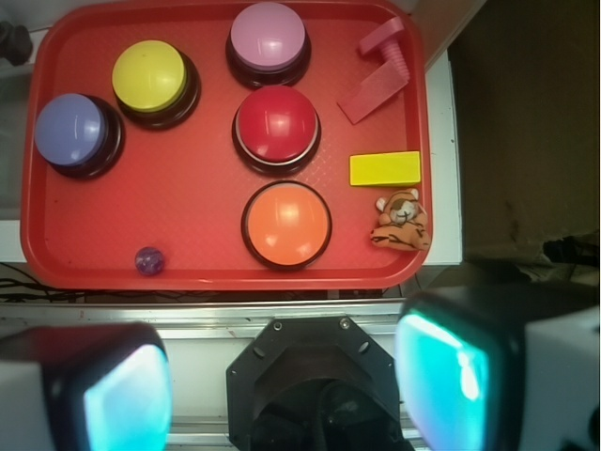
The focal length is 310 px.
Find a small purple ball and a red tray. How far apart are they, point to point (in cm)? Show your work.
Small purple ball: at (150, 260), depth ≈ 28.1 cm
Red tray: at (188, 198), depth ≈ 30.4 cm
Gap in the image plane ≈ 6.5 cm
Depth gap = 30.4 − 28.1 = 2.3 cm
Straight-line distance = √(gap in the image plane² + depth gap²) = √(6.5² + 2.3²) = 6.9 cm
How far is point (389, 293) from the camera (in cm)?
30.3
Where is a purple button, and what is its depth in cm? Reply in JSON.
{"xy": [70, 131], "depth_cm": 27.4}
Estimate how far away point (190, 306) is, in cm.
28.7
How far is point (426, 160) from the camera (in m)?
0.295
